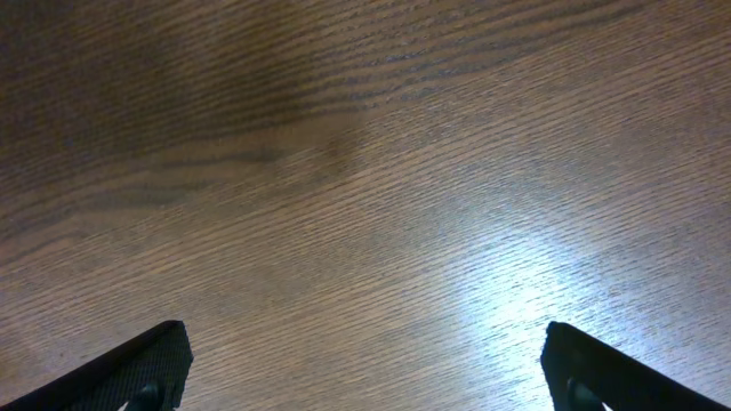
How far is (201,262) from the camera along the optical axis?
0.578 ft

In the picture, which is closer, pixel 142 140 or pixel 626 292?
pixel 142 140

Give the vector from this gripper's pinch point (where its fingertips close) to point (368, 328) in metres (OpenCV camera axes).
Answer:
(0.003, 0.027, 0.090)

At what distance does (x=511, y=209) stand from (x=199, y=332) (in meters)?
0.164

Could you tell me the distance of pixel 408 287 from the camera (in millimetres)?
181

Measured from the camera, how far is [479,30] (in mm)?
160

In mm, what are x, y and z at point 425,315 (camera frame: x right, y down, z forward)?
(32, 56, 185)

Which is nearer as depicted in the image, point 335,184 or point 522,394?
point 335,184

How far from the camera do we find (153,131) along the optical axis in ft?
0.538

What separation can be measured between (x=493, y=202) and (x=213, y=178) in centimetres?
13.1

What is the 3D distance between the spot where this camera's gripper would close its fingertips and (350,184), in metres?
0.088

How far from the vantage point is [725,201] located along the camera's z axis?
7.00 inches

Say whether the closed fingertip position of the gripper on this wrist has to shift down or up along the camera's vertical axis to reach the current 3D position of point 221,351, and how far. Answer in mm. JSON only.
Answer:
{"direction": "down", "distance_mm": 39}

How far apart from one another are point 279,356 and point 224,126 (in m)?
0.116

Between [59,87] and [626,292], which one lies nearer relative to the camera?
[59,87]

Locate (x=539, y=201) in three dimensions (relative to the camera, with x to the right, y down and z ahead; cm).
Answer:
(8.4, -0.1, 17.5)

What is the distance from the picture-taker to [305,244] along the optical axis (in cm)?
17.6

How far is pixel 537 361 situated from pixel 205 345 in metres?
0.170

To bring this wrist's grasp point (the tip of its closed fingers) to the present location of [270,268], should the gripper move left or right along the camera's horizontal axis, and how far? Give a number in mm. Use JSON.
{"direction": "left", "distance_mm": 44}

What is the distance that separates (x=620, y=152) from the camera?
172 millimetres

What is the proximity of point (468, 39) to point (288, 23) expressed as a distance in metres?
0.078

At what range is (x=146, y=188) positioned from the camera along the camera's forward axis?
0.169 metres

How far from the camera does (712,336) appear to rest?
19.2 cm

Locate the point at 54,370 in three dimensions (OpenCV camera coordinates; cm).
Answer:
(-15.5, 8.4, 18.4)

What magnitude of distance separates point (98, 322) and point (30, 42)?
0.129 m
